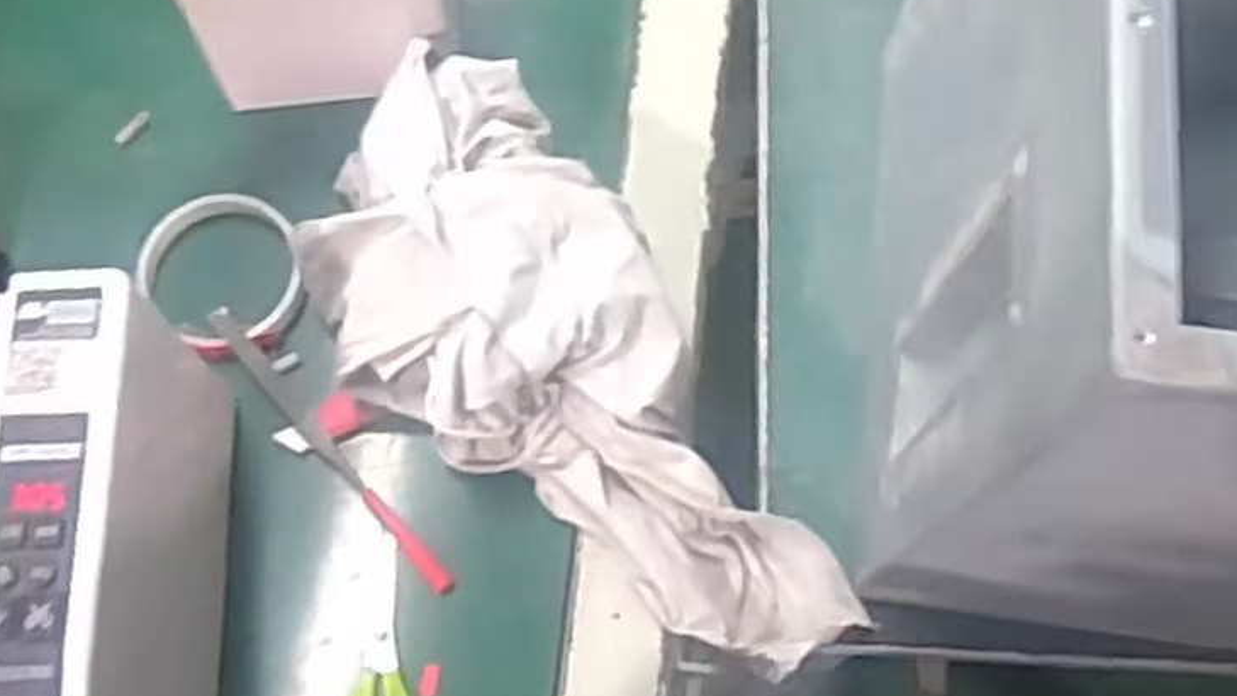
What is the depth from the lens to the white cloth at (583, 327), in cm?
61.4
